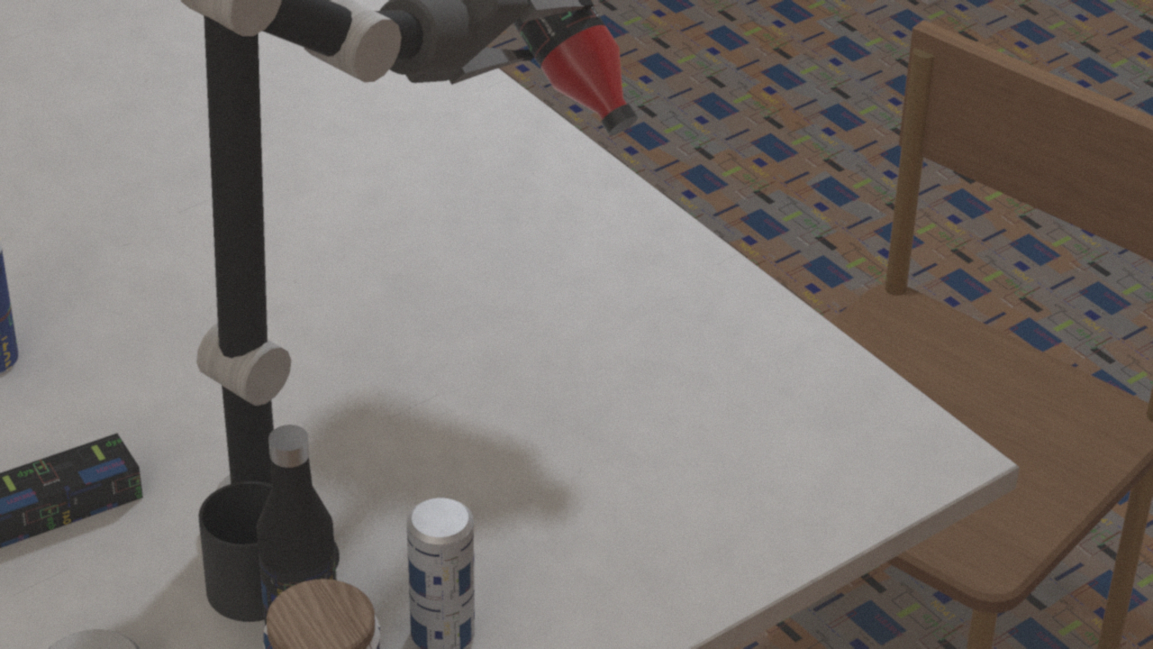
Question: Taking depth into account, what's the distance between the bottle located at 293,520 and the spot at pixel 200,233?
A) 0.62 m
B) 0.29 m
Answer: A

Question: Estimate the distance from the camera to the can located at 440,574.
A) 2.99 m
B) 4.43 m
C) 2.02 m
Answer: C

Question: Could you figure out which of the spot at pixel 230,469 and the spot at pixel 1077,174 is farther away?
A) the spot at pixel 1077,174
B) the spot at pixel 230,469
Answer: A

Question: Checking: how far is the spot at pixel 1103,578 from my camera right now?
A) 2.41 m
B) 5.11 m
C) 3.51 m
Answer: C

